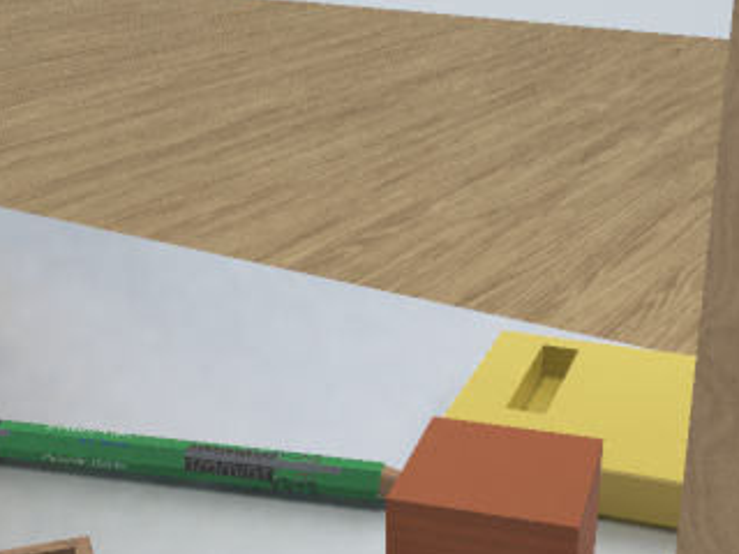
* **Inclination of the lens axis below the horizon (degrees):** 20
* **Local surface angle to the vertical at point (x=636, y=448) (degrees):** 90
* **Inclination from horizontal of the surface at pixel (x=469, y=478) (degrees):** 0
